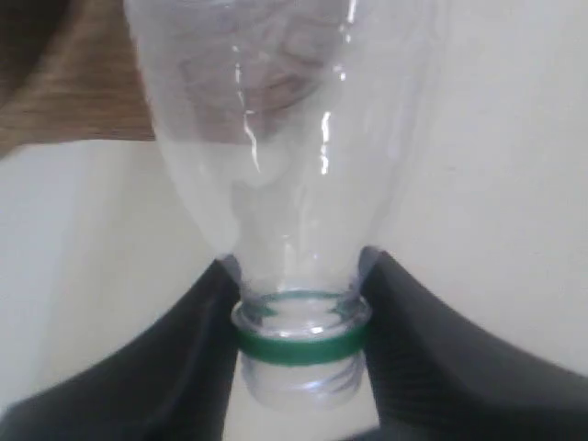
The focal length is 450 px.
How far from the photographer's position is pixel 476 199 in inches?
12.96

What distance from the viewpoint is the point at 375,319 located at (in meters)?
0.108

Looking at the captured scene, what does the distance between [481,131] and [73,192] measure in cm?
45.4

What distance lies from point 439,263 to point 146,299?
1.038 feet

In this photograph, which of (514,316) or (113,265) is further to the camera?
(113,265)

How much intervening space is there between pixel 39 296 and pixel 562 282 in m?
0.562

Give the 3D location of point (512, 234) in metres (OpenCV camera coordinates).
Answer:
(0.153, 0.024, 0.318)

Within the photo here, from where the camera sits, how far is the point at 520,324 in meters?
0.317

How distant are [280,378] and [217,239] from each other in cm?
34.4

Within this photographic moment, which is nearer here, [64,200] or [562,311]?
[562,311]

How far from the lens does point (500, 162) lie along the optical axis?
321mm

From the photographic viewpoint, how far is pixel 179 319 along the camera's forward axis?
91 millimetres

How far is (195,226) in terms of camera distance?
46.1cm

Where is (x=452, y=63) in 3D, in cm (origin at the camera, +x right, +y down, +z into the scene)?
(11.8, -10.0, 33.5)

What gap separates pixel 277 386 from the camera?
0.354 ft

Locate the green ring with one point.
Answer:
[299,347]

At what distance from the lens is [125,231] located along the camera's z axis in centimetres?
51.2

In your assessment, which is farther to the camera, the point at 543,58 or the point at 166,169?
the point at 166,169
